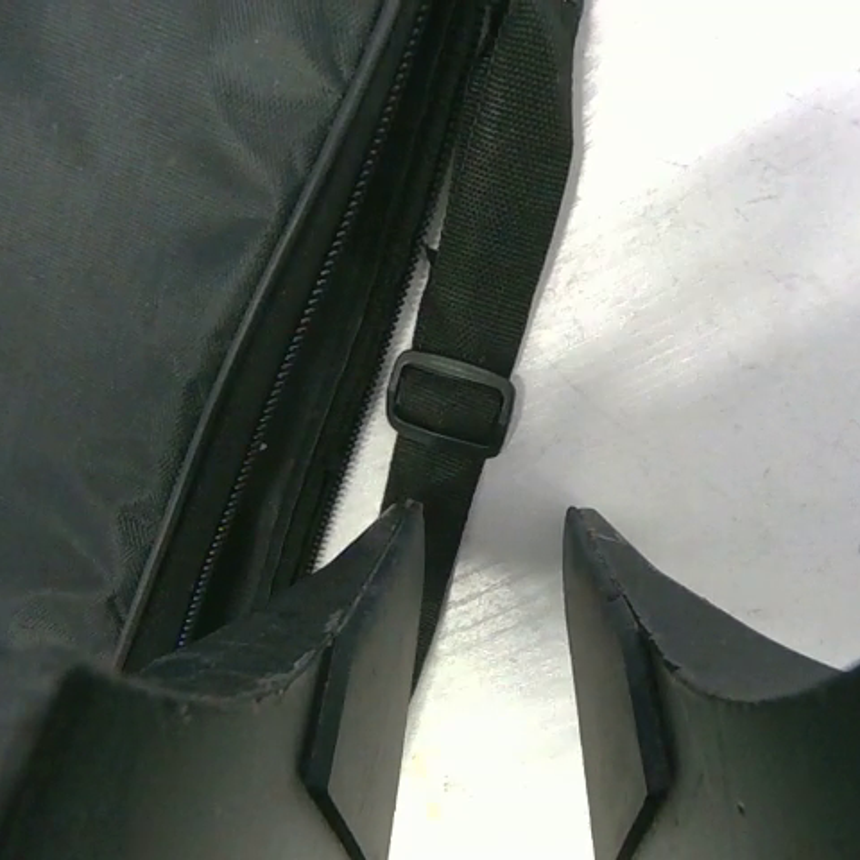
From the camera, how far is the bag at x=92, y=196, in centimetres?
12.0cm
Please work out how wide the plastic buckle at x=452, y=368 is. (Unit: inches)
0.7in
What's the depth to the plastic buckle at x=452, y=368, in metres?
0.143m
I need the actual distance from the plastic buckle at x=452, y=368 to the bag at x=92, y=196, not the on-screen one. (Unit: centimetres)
6.4cm
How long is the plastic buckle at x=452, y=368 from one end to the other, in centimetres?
2.4cm
